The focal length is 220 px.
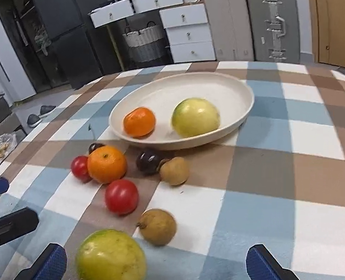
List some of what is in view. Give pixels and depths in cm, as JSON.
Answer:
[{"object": "round green-yellow fruit", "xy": [111, 269], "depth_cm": 13.2}, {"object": "checked tabletop", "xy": [307, 189], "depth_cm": 21.6}]

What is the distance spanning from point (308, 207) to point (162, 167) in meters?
0.175

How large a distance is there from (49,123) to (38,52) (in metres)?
3.085

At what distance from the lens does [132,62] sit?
259.5cm

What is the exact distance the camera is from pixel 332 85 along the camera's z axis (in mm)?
412

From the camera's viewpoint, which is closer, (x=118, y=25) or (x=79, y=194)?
(x=79, y=194)

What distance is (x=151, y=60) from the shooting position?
2346 mm

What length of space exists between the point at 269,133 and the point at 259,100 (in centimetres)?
11.0

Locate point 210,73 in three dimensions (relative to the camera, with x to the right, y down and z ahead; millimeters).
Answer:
(81, -146, 452)

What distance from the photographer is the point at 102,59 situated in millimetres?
2456

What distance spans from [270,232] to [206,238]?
0.215 ft

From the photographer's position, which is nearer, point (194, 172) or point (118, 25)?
point (194, 172)

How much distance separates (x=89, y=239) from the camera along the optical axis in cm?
14.6

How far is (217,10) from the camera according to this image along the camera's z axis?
5.702 ft

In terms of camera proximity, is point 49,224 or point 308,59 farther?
point 308,59

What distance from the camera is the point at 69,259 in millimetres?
201

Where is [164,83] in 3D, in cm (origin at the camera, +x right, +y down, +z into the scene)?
(-1.6, -12.6, 47.3)

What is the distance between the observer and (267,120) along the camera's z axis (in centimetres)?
33.7
